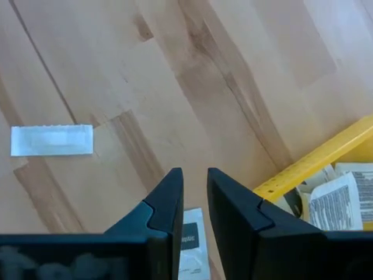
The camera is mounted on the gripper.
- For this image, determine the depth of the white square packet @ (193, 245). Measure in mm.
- 201 mm
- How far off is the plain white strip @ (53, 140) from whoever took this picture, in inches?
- 7.6 in
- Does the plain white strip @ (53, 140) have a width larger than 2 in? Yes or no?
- No
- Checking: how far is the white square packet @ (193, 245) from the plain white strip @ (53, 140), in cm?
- 13.7 cm
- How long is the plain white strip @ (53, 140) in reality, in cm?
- 6.1 cm
